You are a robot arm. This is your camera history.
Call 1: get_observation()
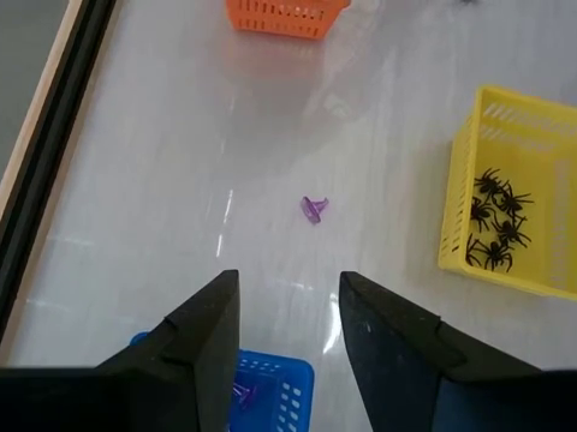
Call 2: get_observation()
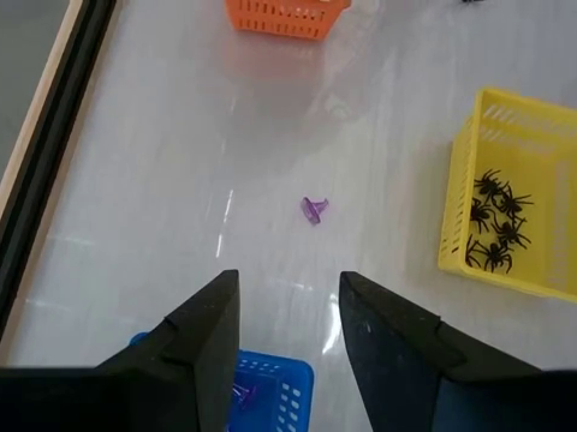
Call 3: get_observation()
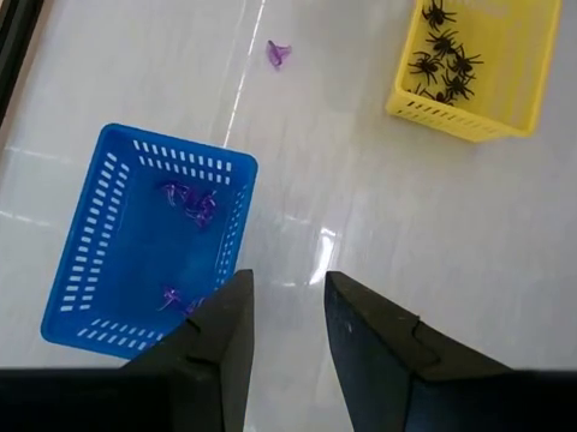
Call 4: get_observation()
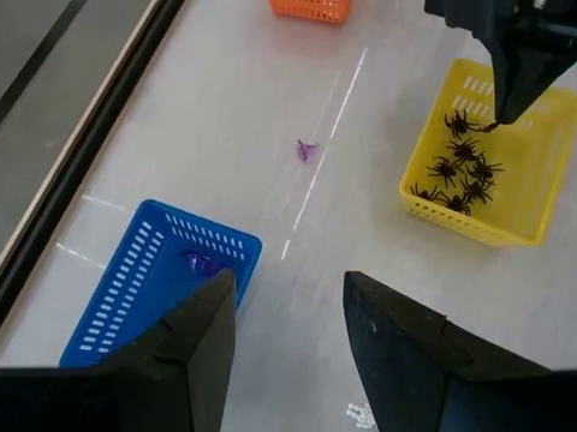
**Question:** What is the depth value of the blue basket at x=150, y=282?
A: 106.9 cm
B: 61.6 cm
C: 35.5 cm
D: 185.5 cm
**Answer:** C

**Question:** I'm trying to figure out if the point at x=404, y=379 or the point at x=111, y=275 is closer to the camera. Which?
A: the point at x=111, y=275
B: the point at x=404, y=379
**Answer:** B

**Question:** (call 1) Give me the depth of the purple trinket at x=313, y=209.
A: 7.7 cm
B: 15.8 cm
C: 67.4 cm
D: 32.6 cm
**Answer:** D

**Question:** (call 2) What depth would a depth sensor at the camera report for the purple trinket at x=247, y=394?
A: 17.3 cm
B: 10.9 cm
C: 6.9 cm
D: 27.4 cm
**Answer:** D

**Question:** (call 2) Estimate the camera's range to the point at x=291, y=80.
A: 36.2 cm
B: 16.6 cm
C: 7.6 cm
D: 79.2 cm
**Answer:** A

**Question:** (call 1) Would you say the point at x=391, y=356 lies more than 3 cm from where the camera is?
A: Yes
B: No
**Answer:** A

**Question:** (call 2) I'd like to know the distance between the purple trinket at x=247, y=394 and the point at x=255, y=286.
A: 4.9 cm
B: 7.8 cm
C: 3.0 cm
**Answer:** B

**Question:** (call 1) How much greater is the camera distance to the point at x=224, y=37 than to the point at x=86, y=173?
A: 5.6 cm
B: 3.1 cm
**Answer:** A

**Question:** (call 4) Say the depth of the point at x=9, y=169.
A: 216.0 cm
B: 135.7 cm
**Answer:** B

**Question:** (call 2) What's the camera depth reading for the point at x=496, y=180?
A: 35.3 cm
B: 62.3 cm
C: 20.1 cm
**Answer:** A

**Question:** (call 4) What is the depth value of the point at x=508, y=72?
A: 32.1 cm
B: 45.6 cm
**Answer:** A

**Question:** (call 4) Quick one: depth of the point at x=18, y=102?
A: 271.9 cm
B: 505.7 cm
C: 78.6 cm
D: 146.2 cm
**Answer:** D

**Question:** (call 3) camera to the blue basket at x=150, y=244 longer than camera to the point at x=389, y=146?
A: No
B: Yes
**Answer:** A

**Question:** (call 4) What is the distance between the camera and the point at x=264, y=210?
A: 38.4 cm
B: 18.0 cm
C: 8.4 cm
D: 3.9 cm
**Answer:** A

